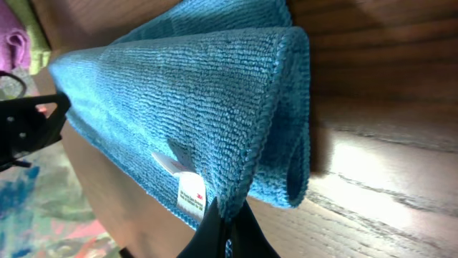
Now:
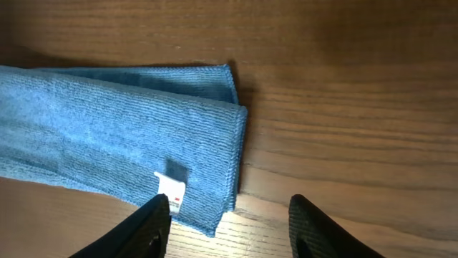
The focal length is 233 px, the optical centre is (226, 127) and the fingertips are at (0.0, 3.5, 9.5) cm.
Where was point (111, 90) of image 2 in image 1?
[139, 47]
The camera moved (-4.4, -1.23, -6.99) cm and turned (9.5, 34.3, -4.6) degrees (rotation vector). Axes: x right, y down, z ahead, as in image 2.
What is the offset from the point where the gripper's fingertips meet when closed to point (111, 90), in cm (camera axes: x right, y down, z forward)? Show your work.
In image 1: (139, 47)
Lens distortion: small
Without the rotation = (139, 47) rotated by (-9.5, -34.3, 4.6) degrees = (-76, 39)
Disparity in x = -76 - 111 = -187 px
Pixels from centre = -76 - 226 = -302 px
Depth = (focal length * move right - pixels from centre * move ahead) / disparity = (233 * (-4.4) - (-302) * (-6.99)) / (-187) = (-1025.2 - 2110.98) / (-187) = -3136.18 / (-187) = 16.8 cm
Right of the camera = (x - centre x) * depth / focal length = (111 - 226) * 16.8 / 233 = -8.3 cm
Down from the camera = (y - centre y) * depth / focal length = (90 - 127) * 16.8 / 233 = -2.7 cm
Offset = (right, down, depth) - fingertips = (-8.3, -2.7, 16.8) - (0.0, 3.5, 9.5) = (-8.3, -6.2, 7.3) cm
Between the fingers? no
